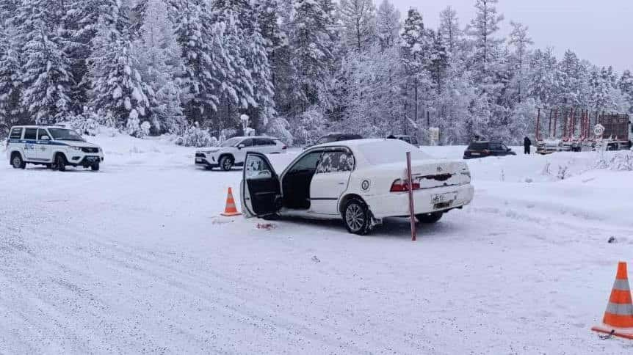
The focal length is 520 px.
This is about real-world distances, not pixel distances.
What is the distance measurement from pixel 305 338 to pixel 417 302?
57.1 inches

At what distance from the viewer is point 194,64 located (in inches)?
1966

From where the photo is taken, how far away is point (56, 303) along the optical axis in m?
5.27

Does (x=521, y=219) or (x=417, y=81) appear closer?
(x=521, y=219)

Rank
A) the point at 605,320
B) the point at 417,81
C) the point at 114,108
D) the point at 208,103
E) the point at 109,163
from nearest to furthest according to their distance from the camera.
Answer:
1. the point at 605,320
2. the point at 109,163
3. the point at 114,108
4. the point at 208,103
5. the point at 417,81

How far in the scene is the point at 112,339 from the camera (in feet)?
14.3

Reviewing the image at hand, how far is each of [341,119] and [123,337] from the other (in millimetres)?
56077

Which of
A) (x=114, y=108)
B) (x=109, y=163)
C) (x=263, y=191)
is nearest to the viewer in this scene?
(x=263, y=191)

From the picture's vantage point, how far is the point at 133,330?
14.9 ft

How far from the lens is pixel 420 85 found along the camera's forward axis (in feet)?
198

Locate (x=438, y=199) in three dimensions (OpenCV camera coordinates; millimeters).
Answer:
(1951, 360, 8414)

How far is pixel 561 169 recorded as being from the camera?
54.5 feet

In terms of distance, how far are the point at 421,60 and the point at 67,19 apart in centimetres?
3883

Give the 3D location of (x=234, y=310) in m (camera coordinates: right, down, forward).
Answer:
(-0.79, 1.29, 5.08)

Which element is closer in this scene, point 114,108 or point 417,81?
point 114,108

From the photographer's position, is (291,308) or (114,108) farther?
(114,108)

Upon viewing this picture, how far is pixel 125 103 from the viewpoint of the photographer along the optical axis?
134 feet

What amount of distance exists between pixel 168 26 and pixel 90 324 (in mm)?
47191

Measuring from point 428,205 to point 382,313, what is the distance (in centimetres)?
361

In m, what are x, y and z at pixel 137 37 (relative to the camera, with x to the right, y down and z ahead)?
(-17.97, -14.13, 52.69)

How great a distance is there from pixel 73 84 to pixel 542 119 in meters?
48.9

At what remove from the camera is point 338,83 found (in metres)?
58.6

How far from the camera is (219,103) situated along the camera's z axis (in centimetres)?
5222
